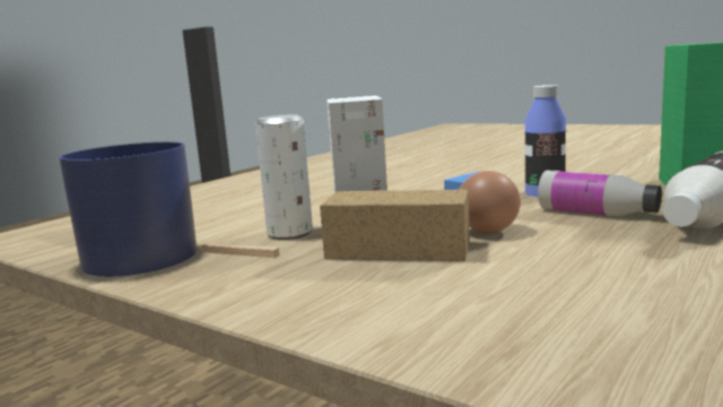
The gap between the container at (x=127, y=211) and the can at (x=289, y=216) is 7.7 cm.
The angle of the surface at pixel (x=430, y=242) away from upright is 0 degrees.
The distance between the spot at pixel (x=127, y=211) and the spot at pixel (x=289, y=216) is 17.0 cm.
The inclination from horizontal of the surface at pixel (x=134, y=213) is 89 degrees.
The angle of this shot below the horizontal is 13 degrees.
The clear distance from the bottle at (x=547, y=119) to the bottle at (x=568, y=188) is 3.8 cm.
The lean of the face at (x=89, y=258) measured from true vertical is 2 degrees.
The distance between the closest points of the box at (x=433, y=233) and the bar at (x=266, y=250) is 5.2 cm.
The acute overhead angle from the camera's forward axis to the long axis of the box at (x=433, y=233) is 76 degrees.
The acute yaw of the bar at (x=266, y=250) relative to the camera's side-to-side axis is 23 degrees.
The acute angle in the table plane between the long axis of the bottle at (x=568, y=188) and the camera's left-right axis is 39 degrees.
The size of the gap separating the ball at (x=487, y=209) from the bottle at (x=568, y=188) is 6.5 cm.
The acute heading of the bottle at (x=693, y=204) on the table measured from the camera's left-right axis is 46 degrees.
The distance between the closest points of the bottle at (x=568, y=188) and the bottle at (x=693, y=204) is 1.0 cm.
